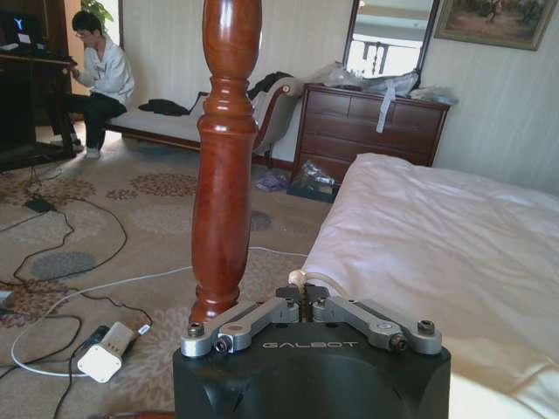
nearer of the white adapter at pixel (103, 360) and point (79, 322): white adapter at pixel (103, 360)
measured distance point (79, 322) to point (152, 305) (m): 0.25
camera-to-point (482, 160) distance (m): 3.15
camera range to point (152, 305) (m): 1.35
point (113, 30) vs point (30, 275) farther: point (113, 30)
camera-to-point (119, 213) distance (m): 2.08
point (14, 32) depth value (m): 2.41
